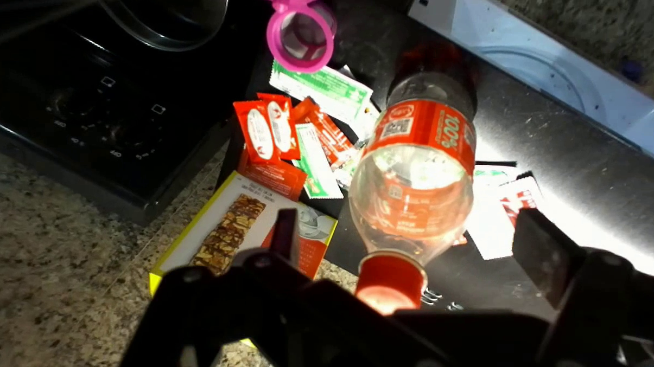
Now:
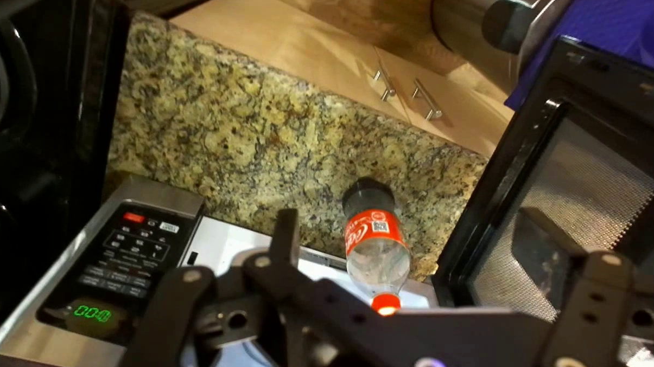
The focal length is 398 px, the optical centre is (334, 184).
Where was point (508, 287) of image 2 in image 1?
out of view
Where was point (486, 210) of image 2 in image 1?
out of view
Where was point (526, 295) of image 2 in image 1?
out of view
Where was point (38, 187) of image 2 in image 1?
out of view
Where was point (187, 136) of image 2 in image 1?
out of view
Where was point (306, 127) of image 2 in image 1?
out of view
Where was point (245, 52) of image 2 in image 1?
out of view
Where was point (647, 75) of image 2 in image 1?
out of view
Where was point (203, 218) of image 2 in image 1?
out of view
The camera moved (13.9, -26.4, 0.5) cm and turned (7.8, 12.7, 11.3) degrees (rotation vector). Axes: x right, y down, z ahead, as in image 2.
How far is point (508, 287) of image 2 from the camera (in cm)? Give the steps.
Match in image 1: out of view, so can't triangulate
Depth by eye: about 48.4 cm
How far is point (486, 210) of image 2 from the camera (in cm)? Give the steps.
Match in image 1: out of view, so can't triangulate
Depth by eye: about 51.5 cm
